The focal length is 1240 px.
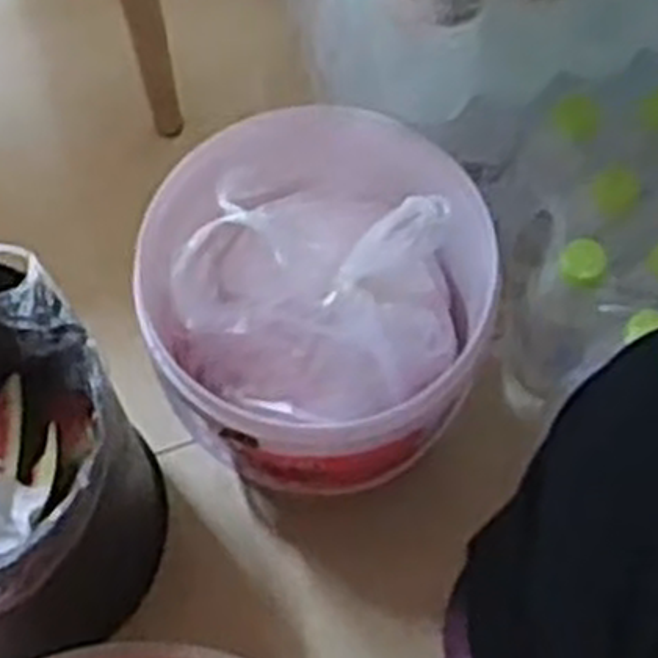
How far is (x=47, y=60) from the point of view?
1160 millimetres

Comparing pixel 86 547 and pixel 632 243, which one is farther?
pixel 86 547

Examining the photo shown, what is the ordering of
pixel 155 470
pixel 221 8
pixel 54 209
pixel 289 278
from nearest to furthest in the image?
pixel 289 278, pixel 155 470, pixel 54 209, pixel 221 8

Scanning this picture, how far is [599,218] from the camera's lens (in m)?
0.833

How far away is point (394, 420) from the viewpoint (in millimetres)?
855

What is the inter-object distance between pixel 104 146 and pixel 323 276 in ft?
1.276

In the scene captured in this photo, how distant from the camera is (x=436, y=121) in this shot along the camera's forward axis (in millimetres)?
863

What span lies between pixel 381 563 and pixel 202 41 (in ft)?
1.957

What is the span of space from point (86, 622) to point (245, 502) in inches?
5.84

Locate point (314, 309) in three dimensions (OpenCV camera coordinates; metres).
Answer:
(-0.010, -0.013, 0.798)

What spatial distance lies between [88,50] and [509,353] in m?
0.496

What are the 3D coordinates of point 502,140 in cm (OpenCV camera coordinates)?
(12.3, -13.4, 87.7)

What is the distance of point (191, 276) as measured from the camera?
825 millimetres

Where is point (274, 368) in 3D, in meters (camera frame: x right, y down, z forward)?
(-0.037, 0.027, 0.847)

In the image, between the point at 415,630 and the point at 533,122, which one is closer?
the point at 533,122

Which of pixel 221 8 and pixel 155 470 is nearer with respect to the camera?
pixel 155 470

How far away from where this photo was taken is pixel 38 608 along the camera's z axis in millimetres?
916

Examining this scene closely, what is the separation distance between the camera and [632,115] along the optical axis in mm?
866

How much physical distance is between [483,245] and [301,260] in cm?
12.5

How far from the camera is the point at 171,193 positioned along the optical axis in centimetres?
83.7

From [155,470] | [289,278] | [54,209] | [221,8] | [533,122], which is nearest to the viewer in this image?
[289,278]

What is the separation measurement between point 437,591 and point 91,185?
0.464 meters

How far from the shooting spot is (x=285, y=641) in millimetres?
924
